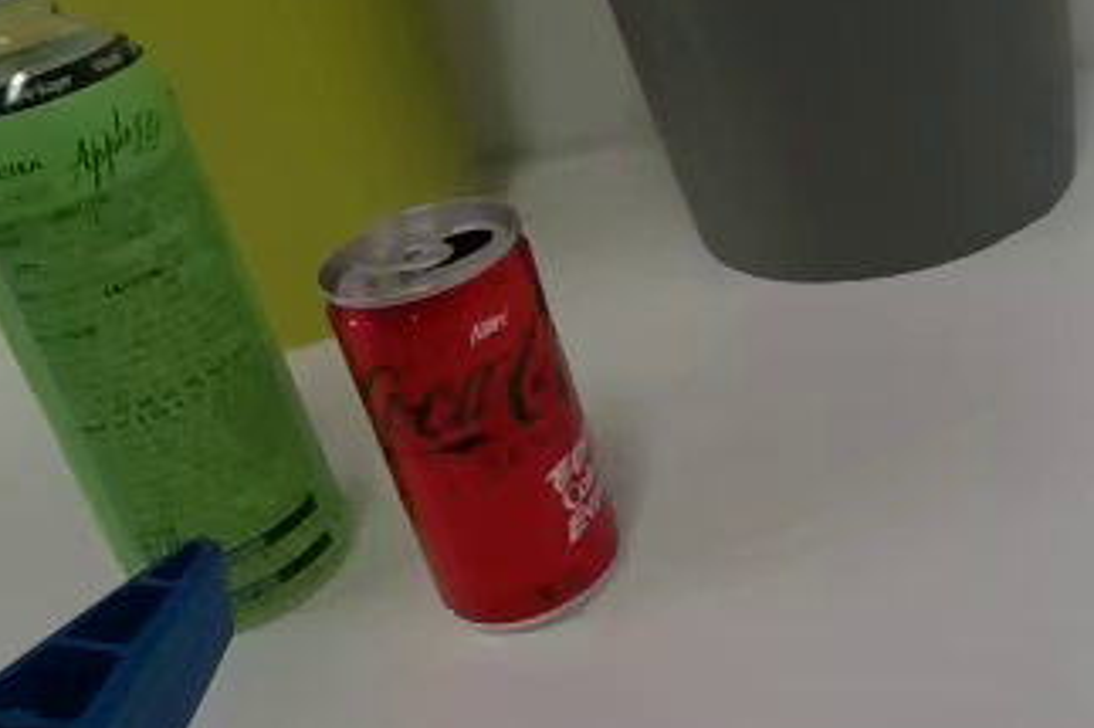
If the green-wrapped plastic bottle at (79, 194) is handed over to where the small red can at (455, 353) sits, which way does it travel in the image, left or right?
right

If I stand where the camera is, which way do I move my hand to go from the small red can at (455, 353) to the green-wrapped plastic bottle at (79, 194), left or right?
left

